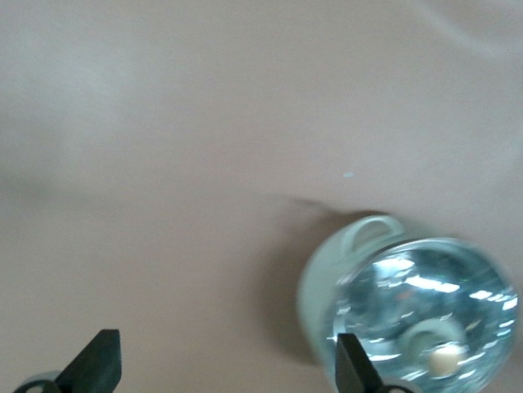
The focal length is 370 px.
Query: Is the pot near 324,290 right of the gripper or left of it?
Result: right
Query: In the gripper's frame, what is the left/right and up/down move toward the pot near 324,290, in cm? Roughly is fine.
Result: 10 to the right, 6 down
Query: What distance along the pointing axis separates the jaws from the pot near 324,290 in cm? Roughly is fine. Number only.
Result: 28
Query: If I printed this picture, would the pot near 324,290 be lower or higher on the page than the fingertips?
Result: higher
